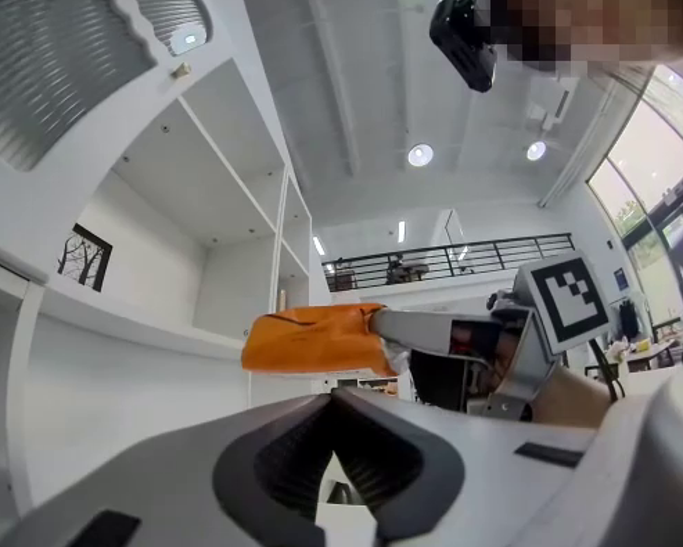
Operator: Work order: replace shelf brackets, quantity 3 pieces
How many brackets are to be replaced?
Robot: The work order calls for 3 pieces.
Operator: Which sits closer to the camera, the surface at column 414, row 353 or the surface at column 474, row 177, in this frame?
Robot: The nearer one is the surface at column 414, row 353.
Operator: Work out how far the surface at column 410, row 133 is from the camera's viewpoint. A rough figure will do.
Robot: Around 385 cm.
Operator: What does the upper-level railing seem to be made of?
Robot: Dark metal bars
Operator: In this picture, how far from the camera is the pack at column 311, row 338? A rough figure will do.
Robot: It's about 18 cm away.
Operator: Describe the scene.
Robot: A gripper's dark jaws are at the bottom of a wide-angle view of a bright, high-ceilinged room. Another gripper with a black-and-white square marker holds an orange packet near white shelves. Behind it are an upper level with a railing and large windows on the right.
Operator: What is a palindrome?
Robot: A palindrome is a word or phrase that reads the same forwards and backwards.
Operator: what is distance of the surface at column 391, row 230 to the camera
A rough figure will do.
Robot: It's about 542 cm away.
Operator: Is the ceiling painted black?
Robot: No, it's pale.
